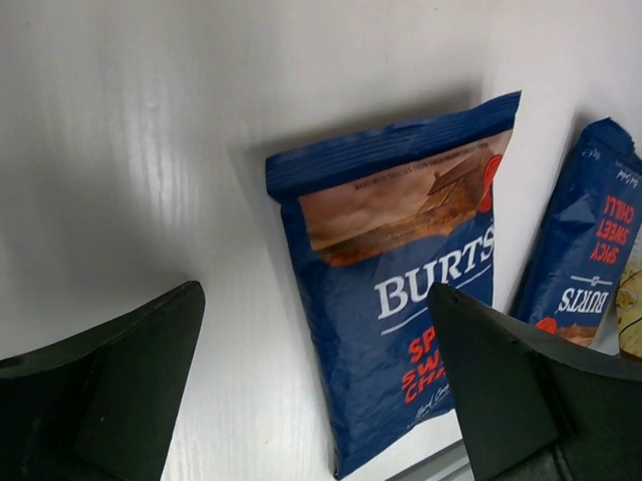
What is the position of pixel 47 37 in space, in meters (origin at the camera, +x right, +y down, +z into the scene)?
(-0.076, -0.057, 0.107)

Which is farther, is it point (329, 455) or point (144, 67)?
point (329, 455)

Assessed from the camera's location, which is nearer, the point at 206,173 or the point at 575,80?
the point at 206,173

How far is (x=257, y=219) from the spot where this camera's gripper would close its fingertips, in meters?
0.04

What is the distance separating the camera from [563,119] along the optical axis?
0.26 metres

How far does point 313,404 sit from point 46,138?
16.8 centimetres

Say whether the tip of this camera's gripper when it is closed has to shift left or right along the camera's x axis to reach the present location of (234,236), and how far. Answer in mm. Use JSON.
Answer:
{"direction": "left", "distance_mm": 33}

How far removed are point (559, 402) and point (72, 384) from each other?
8.9 cm

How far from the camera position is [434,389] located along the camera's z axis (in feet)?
0.76

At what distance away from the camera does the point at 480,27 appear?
0.19m

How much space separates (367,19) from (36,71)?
0.389ft

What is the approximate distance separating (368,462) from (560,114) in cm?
26.1

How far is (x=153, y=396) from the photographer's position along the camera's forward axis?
106 mm

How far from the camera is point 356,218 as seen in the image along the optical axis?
15.7cm

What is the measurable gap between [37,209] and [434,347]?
184 mm

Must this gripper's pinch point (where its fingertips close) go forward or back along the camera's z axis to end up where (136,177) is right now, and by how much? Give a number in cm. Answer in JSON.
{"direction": "back", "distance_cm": 2.0}

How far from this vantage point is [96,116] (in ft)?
0.39

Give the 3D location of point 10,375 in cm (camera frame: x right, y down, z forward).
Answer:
(-5.0, 2.1, 6.2)

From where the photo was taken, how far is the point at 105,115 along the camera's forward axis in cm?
11.9

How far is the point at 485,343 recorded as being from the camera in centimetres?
10.1

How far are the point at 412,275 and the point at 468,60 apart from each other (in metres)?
0.11

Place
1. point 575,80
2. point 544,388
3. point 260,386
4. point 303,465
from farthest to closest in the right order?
point 575,80 > point 303,465 > point 260,386 > point 544,388

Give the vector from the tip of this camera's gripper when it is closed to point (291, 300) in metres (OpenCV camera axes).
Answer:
(-0.012, 0.006, 0.030)

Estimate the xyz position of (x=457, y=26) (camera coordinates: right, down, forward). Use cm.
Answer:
(6.5, -10.4, 18.5)

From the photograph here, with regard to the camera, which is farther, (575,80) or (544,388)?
(575,80)

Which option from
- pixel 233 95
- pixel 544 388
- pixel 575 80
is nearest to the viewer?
pixel 544 388

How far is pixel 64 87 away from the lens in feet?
0.37
